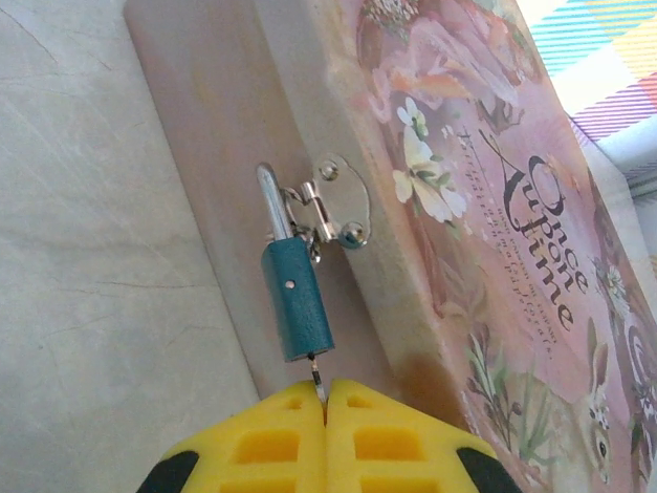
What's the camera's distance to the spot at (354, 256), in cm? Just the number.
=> 9.2
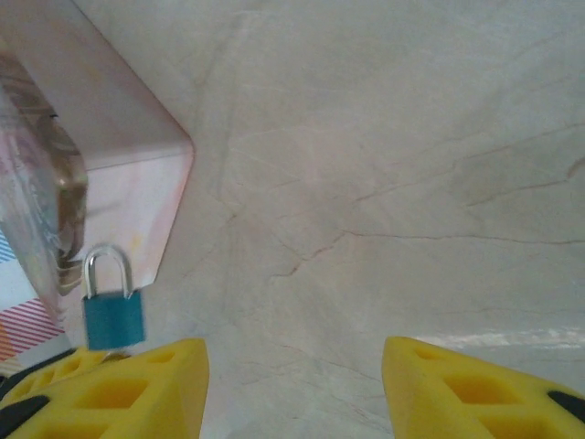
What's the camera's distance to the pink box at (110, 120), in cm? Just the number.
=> 21.3
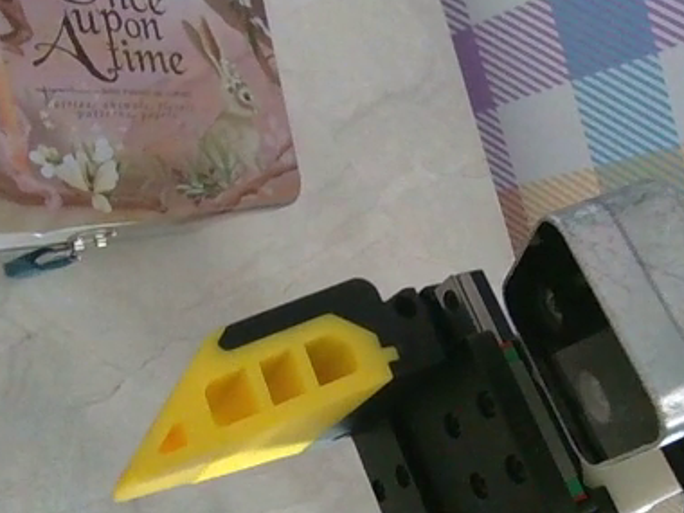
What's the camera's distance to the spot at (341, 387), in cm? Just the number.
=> 15.7
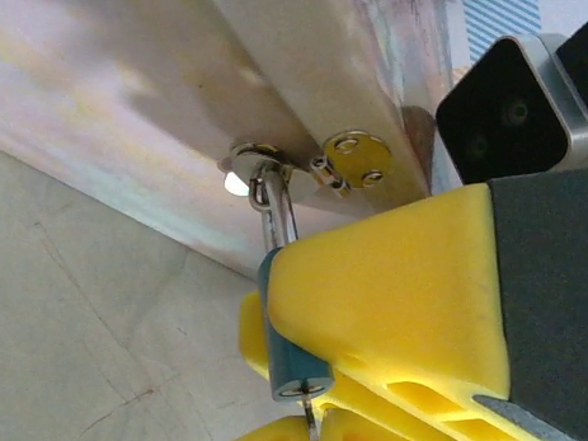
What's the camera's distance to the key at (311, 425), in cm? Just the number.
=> 8.2
